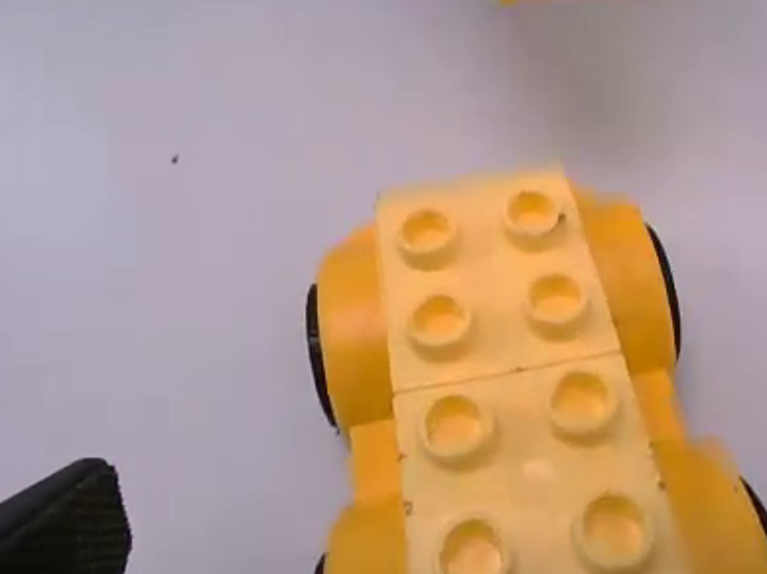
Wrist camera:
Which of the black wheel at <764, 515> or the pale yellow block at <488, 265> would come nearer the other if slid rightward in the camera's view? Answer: The pale yellow block
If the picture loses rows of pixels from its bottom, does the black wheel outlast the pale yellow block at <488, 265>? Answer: No
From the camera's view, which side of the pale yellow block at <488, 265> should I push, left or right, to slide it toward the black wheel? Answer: Left
